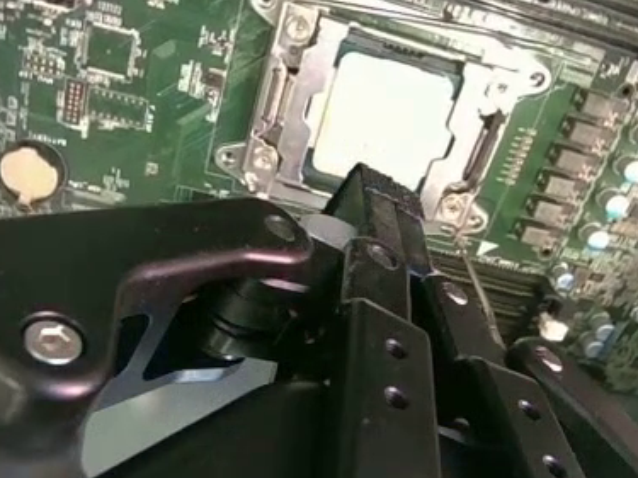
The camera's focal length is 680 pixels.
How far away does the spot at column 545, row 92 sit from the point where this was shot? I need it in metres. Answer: It's roughly 0.232 metres from the lens.
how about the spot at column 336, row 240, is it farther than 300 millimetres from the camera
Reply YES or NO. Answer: NO
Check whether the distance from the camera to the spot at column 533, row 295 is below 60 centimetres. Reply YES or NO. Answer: YES
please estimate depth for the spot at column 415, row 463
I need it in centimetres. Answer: Roughly 7.5 centimetres.
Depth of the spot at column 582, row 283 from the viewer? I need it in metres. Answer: About 0.269 metres from the camera.
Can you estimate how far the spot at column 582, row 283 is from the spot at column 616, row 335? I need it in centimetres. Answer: Estimated: 3.4 centimetres.
